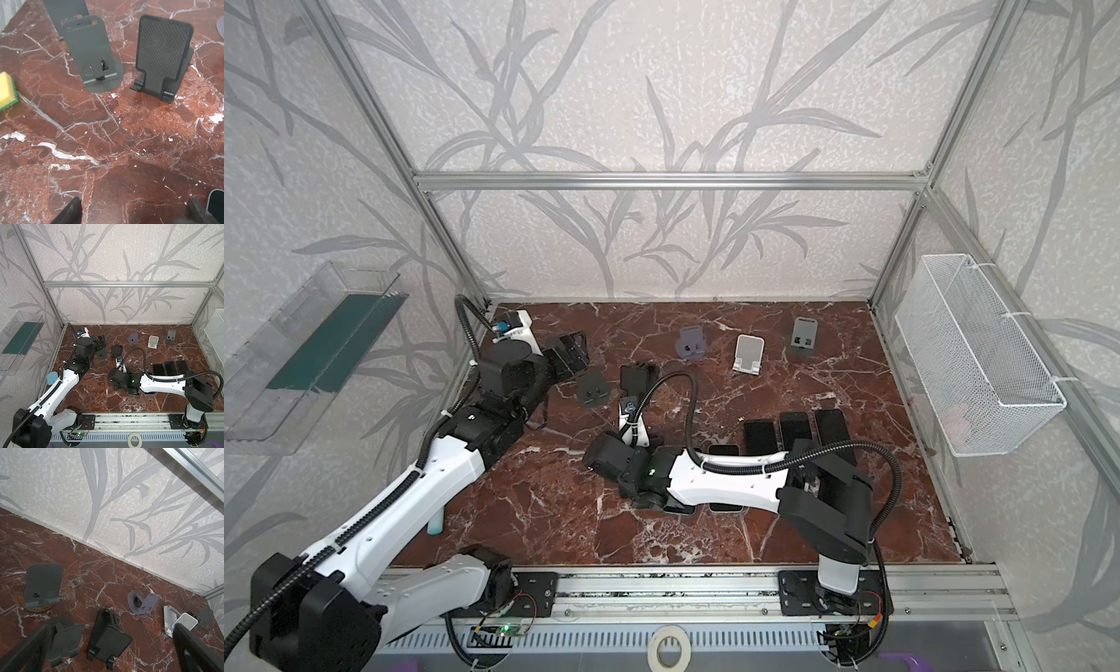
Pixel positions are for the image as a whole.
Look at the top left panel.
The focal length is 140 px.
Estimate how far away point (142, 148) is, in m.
0.21
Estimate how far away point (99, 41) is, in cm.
19.7
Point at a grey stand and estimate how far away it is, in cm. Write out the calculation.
Pixel: (89, 53)
Opposite edges: (68, 49), (106, 32)
Size in the image = √((106 − 68)² + (49 − 32)²) = 42 px
Physical size ≈ 5.9 cm
Distance from the camera = focal length × physical size / size in the image = 140 × 5.9 / 42 = 19.7 cm
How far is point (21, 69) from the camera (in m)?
0.31
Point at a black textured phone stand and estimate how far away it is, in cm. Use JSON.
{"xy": [162, 56], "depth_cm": 18.7}
